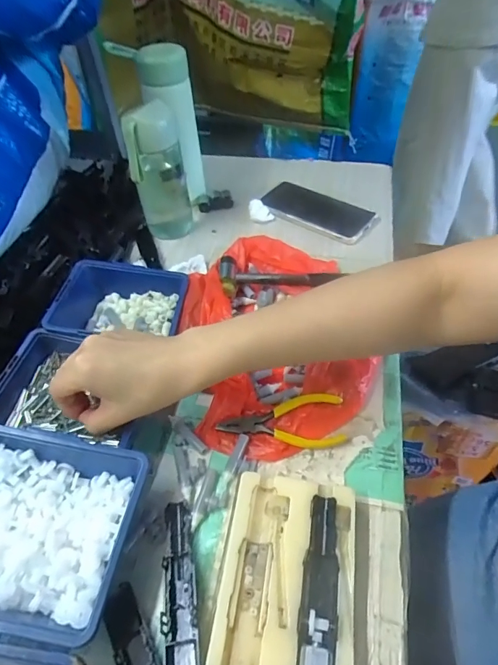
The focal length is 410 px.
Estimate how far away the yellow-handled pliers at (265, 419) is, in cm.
37.3
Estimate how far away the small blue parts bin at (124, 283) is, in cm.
43.5
